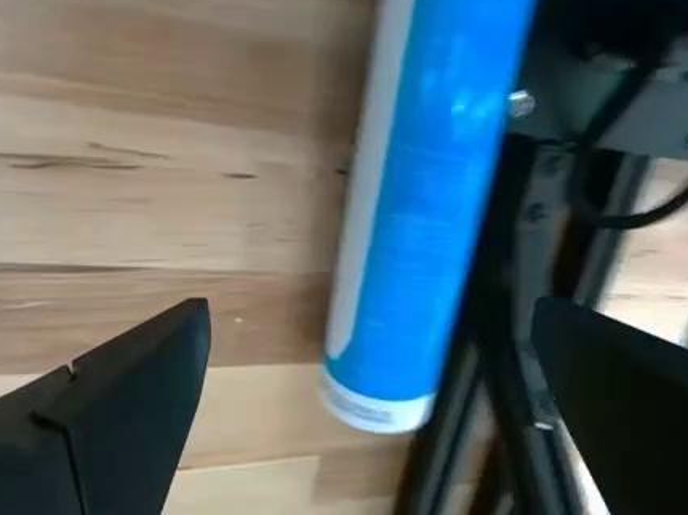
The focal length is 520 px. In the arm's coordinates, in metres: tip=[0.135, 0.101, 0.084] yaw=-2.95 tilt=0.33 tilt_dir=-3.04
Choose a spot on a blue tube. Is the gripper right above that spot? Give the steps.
Blue tube: pixel (453, 32)
Spot straight below the gripper: (275, 182)
Gap right in the picture ≈ 0.045 m
Gap up in the picture ≈ 0.055 m
Picture right, in the arm's axes = (cos(yaw), sin(yaw)) = (cos(-2.95), sin(-2.95)) = (-0.982, -0.190)
Picture up, in the arm's axes = (-sin(yaw), cos(yaw)) = (0.190, -0.982)
Move = gap right × picture right + gap up × picture up = 0.045 × (-0.982, -0.190) + 0.055 × (0.190, -0.982) = (-0.034, -0.063) m
Target = tip + move = (0.135, 0.101) + (-0.034, -0.063) = (0.101, 0.038) m
Length of the move = √((-0.034)² + (-0.063)²) = 0.072 m
Lined up (within 0.02 m)? 0.072 ≥ 0.02, so no
